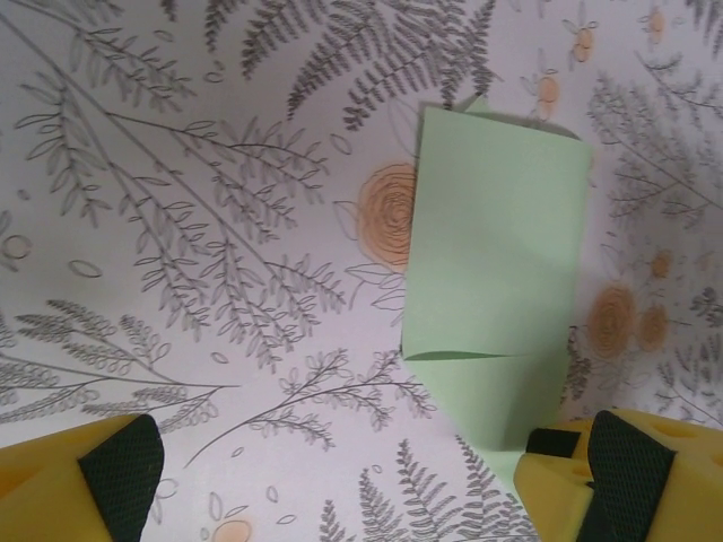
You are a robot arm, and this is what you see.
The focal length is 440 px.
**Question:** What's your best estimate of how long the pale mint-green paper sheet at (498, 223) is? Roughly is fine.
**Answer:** Approximately 6 inches

